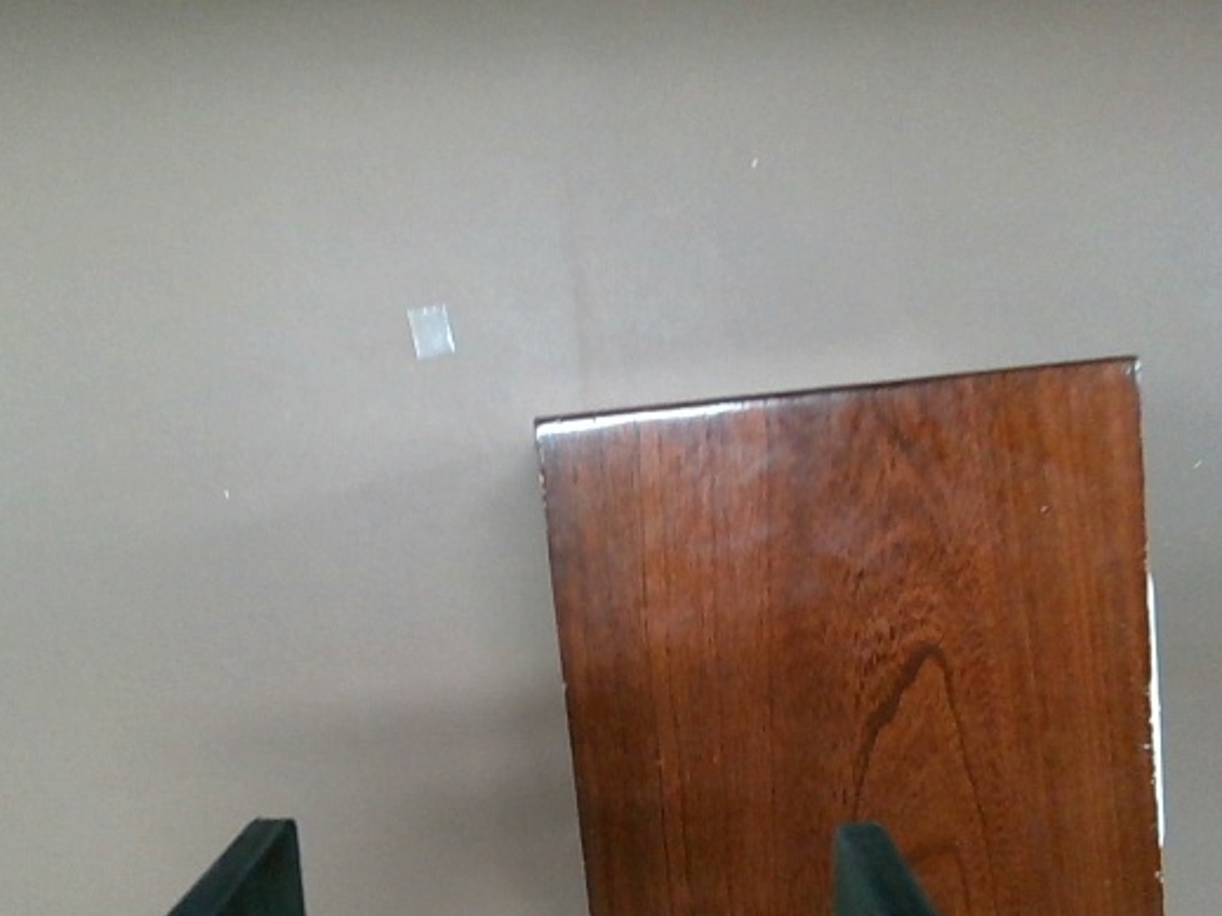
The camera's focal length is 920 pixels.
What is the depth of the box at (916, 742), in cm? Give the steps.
Physical size: about 25.4 cm
Edges: (576, 781), (1151, 716)
Apparent size = sqrt((1151 - 576)^2 + (781 - 716)^2) = 579 px
Depth = focal length * physical size / apparent size = 920 * 25.4 / 579 = 40.4 cm
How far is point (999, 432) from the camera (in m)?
0.383
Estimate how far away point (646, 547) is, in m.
0.381
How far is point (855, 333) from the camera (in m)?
0.582
